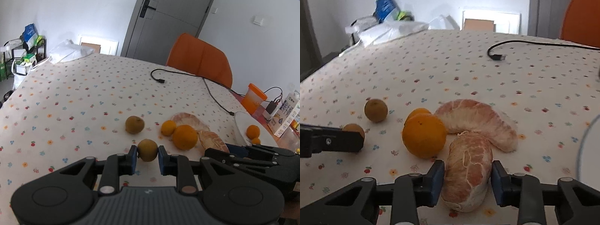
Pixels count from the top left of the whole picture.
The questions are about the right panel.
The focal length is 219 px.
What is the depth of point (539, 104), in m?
0.247
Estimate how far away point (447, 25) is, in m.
1.558
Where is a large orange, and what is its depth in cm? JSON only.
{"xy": [424, 135], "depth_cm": 16.9}
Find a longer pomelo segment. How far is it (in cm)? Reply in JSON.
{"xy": [477, 124], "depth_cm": 20.3}
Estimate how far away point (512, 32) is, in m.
1.581
